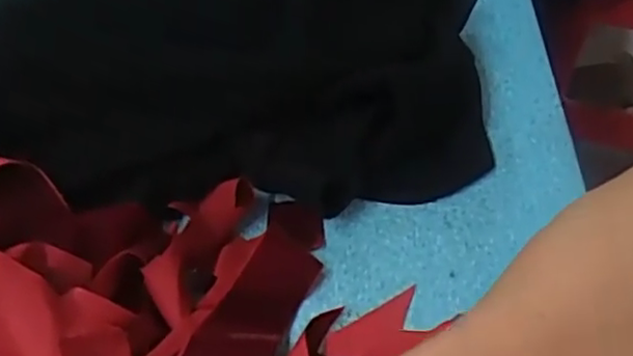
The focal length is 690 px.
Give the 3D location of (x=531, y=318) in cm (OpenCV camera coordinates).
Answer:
(9.4, 6.1, 29.6)

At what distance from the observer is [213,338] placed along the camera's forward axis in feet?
1.11

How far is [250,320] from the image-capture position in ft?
1.16

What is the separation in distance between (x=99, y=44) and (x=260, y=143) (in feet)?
0.35

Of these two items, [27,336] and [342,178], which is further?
[342,178]

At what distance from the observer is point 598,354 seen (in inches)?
11.78

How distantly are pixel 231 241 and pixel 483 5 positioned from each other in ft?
0.88

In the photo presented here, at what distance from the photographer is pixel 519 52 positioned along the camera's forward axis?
19.20 inches

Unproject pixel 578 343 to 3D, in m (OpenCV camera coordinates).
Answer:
(0.115, 0.072, 0.297)

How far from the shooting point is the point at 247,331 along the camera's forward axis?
0.35 meters

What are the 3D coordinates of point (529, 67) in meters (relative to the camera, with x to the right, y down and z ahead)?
(0.153, -0.078, 0.476)

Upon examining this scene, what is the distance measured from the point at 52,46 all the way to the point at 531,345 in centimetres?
30.2

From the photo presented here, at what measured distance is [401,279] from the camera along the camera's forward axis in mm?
387

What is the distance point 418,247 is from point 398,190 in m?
0.04

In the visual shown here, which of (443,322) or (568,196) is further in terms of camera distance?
(568,196)

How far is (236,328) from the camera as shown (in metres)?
0.35

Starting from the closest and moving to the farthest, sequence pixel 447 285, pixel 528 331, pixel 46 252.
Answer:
pixel 528 331 → pixel 46 252 → pixel 447 285

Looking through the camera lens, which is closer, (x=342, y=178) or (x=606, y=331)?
(x=606, y=331)

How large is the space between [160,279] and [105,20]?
154 mm

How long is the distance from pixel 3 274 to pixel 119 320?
0.06 metres

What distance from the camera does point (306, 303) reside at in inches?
15.20

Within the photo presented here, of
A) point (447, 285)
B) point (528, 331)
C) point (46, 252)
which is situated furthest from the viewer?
point (447, 285)

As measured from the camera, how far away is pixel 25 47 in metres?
0.40
